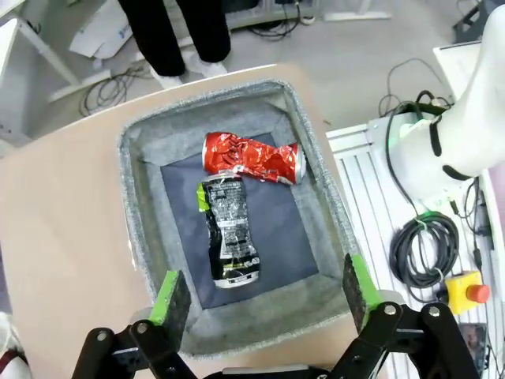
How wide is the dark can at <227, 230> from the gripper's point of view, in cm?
5cm.
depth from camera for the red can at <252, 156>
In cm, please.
35cm.
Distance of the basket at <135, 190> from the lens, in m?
0.32m.
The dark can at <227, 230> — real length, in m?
0.13m.
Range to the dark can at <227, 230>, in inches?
13in.
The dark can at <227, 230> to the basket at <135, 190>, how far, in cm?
12cm.
